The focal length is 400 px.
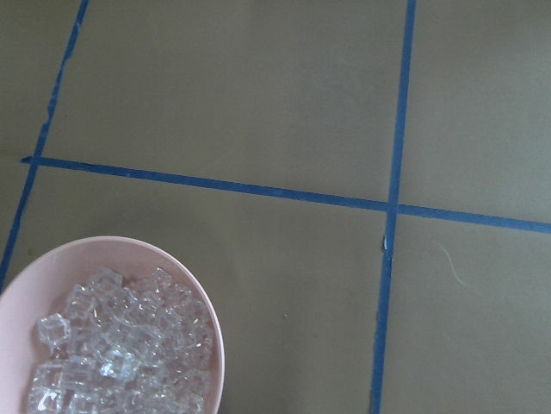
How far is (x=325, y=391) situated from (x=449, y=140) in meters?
0.287

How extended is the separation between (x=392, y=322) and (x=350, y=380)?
6.9 centimetres

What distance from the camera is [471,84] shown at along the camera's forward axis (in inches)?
17.27

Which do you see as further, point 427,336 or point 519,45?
point 519,45

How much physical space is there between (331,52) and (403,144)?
0.136 meters

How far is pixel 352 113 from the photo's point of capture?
441 millimetres

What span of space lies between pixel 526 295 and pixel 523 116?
7.40 inches

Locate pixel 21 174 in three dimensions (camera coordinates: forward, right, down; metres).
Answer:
(0.454, -0.291, -0.035)

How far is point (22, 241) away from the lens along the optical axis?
0.436 meters

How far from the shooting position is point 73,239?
43.2 centimetres

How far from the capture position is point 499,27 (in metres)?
0.452

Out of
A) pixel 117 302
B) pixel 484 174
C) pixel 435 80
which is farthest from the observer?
pixel 435 80

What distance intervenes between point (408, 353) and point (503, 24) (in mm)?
379

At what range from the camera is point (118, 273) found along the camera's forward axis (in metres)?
0.382

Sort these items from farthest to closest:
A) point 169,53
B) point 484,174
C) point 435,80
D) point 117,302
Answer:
point 169,53 → point 435,80 → point 484,174 → point 117,302

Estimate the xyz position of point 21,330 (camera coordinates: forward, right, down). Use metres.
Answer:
(0.349, -0.225, 0.110)

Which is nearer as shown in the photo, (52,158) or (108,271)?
(108,271)

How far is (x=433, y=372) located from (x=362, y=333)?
74 millimetres

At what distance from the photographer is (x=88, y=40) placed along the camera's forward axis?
48.8cm

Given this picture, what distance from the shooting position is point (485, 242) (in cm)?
40.1

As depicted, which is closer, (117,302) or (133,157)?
(117,302)

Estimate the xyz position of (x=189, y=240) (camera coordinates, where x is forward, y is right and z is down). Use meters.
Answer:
(0.422, -0.092, 0.037)

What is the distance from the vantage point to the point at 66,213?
439 millimetres
